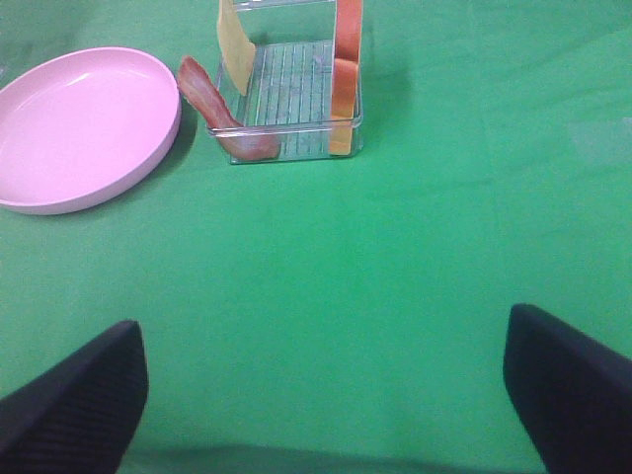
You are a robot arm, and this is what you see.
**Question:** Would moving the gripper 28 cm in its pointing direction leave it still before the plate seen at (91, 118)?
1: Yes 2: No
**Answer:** 1

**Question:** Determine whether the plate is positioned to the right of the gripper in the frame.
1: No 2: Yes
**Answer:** 1

